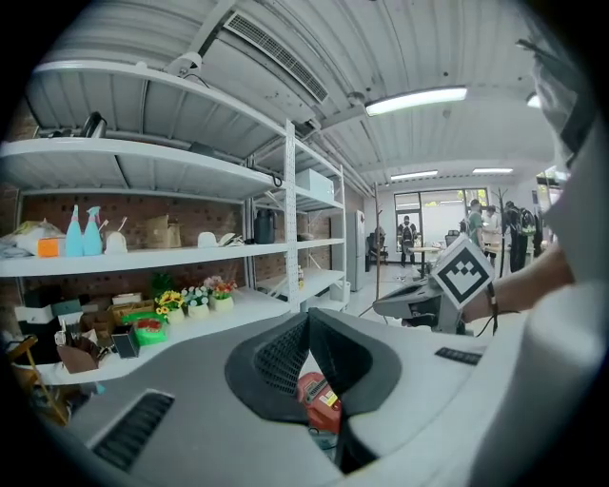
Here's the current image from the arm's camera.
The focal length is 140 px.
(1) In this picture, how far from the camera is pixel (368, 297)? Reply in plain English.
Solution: Close to 7.4ft.
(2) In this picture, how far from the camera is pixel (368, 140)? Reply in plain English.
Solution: Close to 7.4ft.
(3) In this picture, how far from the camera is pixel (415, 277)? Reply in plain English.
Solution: Close to 9.5ft.
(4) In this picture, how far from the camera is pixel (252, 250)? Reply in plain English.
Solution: Close to 2.4ft.
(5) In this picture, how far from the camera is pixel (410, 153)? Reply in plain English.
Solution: Close to 8.1ft.
